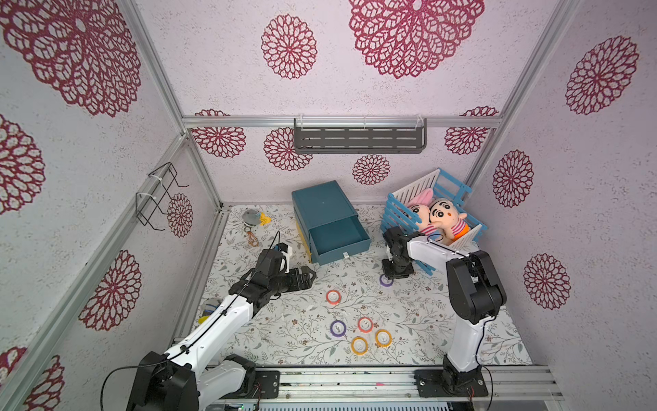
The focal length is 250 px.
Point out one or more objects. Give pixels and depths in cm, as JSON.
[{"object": "teal drawer cabinet", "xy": [330, 226], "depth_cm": 86.4}]
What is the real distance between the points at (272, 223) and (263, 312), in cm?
41.5
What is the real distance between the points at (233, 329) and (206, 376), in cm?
11.5
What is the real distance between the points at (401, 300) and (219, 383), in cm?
63.4
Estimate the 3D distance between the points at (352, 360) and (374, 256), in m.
0.41
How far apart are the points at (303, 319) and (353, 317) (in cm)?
17.7
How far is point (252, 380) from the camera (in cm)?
68.1
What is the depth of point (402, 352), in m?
0.82
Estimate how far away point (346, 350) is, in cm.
82.2
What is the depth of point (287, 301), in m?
0.93
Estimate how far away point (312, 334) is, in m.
0.85
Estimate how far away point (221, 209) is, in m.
1.26
